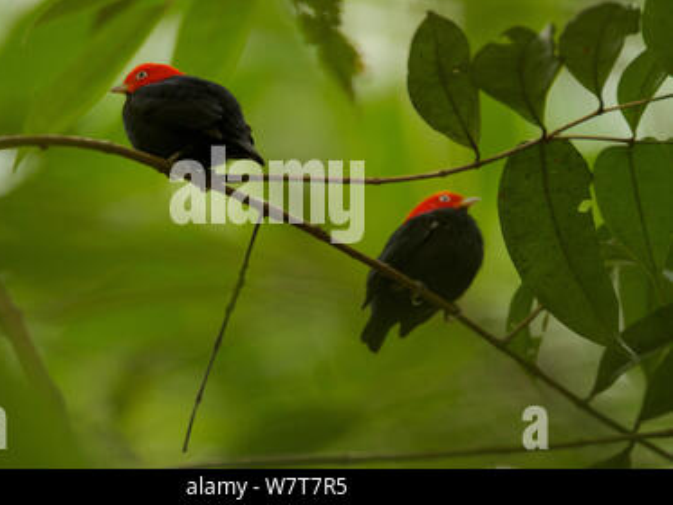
Depth of the twig seen at [221, 334] from the viewer? Reply in plain English.
The twig seen at [221, 334] has a depth from the camera of 61.8 cm.
is the green leaf seen at [556, 237] further away than 90 cm from cam
(yes/no)
No
Quick one: depth of the perched bird seen at [424, 262]? Reply in plain English.
In camera coordinates, the perched bird seen at [424, 262] has a depth of 73.6 cm.
Give me the depth of pixel [361, 395]. Reply in plain English.
The camera is separated from pixel [361, 395] by 79.8 cm.
Report the point-to-point distance between the twig seen at [221, 334] and pixel [361, 395]. Reply in plain English.
Pixel [361, 395] lies at a distance from the twig seen at [221, 334] of about 20.3 cm.
